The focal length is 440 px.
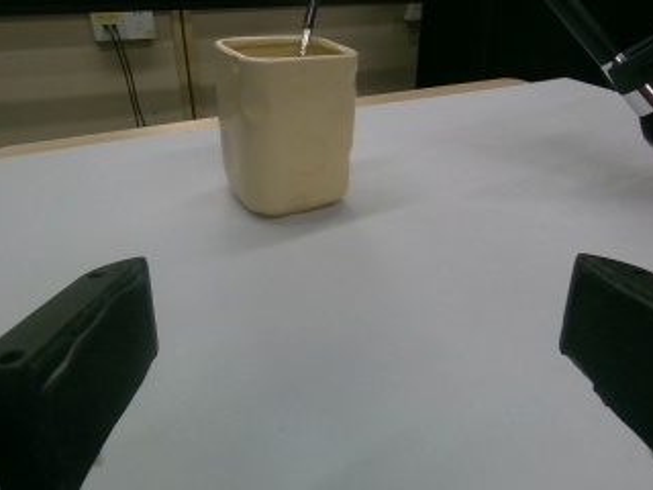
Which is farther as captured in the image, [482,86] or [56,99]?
[56,99]

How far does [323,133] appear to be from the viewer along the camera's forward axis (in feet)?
0.967

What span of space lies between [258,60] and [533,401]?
0.745 feet

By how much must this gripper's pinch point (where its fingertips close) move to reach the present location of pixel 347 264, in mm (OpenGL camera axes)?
(7, -5, -164)

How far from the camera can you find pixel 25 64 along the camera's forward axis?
119.6 cm

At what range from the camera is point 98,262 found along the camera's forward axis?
270mm

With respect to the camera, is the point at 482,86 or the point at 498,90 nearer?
the point at 498,90

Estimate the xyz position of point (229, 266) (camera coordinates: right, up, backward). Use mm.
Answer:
(-60, -13, -272)

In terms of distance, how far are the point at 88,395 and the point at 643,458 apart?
0.678 feet

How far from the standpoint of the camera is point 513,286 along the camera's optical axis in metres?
0.265

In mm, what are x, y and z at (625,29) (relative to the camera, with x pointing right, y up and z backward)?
(725, 523, -1085)

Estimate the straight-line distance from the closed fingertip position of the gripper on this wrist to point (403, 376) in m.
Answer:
0.111

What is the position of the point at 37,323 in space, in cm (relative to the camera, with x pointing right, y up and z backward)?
(-4.4, -1.2, -6.5)

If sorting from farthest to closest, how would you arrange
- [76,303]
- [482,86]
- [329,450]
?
[482,86] > [329,450] > [76,303]

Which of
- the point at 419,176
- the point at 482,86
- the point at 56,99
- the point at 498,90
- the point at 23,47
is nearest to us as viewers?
the point at 419,176

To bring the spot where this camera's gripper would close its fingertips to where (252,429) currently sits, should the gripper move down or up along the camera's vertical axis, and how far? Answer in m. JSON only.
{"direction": "down", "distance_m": 0.068}

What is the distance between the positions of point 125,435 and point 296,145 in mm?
193

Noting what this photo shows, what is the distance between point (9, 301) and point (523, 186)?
14.92 inches

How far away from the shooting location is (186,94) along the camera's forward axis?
1485 millimetres

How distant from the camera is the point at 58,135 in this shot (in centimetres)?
132.4

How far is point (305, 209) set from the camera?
326mm

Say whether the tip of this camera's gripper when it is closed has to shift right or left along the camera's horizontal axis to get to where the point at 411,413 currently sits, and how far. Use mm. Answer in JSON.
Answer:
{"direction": "right", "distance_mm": 30}

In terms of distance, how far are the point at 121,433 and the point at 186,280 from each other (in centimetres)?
9.9

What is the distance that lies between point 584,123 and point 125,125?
1.325 meters

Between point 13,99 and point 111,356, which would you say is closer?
point 111,356

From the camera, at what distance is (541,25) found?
1.278 metres

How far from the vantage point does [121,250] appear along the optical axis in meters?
0.281
